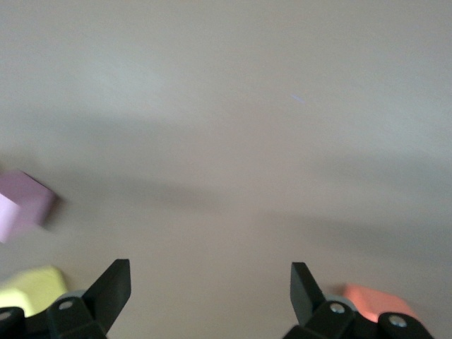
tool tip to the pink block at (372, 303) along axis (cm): 15
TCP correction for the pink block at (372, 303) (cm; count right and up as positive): +18, -11
